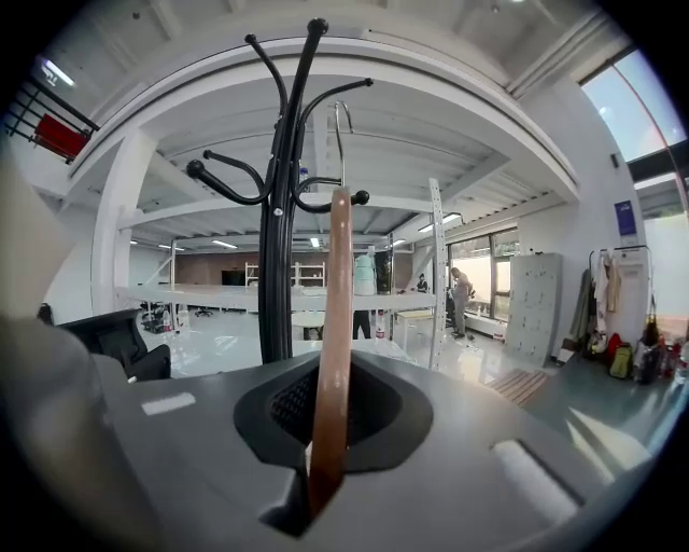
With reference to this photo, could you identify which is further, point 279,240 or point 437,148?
point 437,148

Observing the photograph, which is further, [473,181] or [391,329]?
[473,181]

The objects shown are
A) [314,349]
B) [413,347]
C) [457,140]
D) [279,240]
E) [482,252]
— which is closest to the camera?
[279,240]

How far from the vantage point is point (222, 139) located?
1128 millimetres

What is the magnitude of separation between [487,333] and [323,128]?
476.4cm

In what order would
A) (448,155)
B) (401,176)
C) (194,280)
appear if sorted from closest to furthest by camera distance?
(448,155) < (401,176) < (194,280)

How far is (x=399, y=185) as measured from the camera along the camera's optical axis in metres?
2.231

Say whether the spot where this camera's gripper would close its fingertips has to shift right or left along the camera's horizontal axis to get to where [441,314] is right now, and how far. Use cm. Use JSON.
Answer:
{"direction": "right", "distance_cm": 44.7}

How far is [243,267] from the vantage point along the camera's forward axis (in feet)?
14.784

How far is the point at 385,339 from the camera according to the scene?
117.4 centimetres

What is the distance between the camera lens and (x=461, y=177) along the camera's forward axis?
1.781m

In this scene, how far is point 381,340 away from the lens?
117.0 cm

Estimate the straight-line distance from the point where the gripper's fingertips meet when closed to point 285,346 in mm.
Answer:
161

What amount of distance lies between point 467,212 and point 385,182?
2.274m

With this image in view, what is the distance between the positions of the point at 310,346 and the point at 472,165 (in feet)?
8.699

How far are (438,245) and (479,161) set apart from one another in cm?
188.0

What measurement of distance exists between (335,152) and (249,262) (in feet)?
13.729

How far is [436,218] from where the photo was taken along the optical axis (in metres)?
0.669

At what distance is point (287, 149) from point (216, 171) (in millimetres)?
2377

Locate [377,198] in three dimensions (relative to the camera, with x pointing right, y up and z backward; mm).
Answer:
(137, 300, -636)

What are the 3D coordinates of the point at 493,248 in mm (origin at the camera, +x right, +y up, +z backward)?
(3699, 559, -3178)

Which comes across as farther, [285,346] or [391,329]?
[391,329]

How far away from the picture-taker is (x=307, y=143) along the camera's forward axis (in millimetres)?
1397

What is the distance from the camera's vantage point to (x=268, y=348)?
22.1 cm

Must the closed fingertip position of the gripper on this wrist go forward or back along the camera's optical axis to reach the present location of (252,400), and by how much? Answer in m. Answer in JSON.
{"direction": "back", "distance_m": 0.049}

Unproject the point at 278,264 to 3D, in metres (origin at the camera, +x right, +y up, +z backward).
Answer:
(-0.094, 0.009, -0.222)

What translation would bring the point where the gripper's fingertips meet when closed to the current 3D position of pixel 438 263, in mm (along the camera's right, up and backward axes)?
(424, 86, -553)
